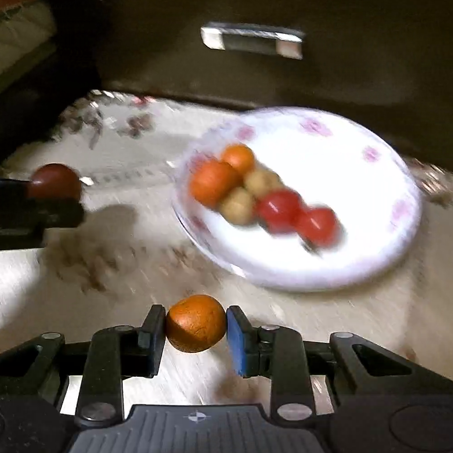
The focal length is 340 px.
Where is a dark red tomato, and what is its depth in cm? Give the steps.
Position in the image: (278, 210)
Opposite edges: (269, 232), (287, 188)
Size in pixels = sqrt((287 - 269)**2 + (232 - 188)**2) = 48 px
Actual size ~ 3.2 cm
Depth = focal length * actual size / size in pixels = 340 * 3.2 / 48 = 22.7 cm
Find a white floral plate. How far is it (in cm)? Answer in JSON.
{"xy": [323, 155], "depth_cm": 26.8}
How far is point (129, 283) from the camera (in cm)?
23.2
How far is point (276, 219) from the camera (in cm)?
21.7
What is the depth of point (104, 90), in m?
0.406
